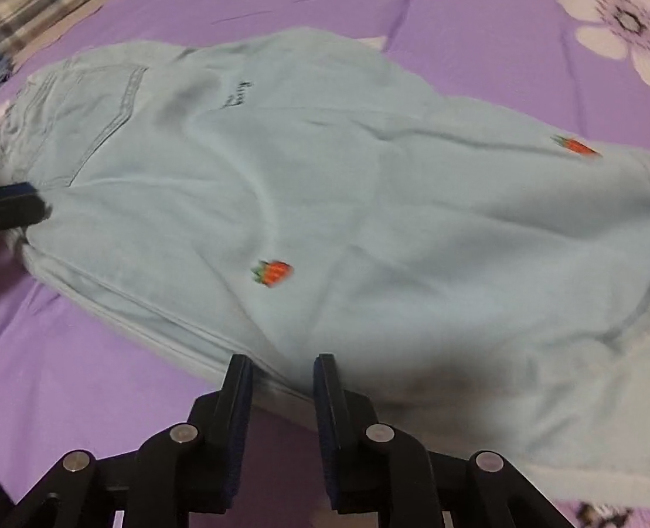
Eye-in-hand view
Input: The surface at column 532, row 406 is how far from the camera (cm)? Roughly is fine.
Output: 11 cm
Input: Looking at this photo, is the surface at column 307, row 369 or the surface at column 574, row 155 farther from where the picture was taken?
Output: the surface at column 574, row 155
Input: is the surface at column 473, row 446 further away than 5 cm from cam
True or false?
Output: true
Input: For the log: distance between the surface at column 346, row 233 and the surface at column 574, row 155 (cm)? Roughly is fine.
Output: 14 cm
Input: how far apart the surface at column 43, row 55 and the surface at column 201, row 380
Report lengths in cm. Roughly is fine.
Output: 57 cm
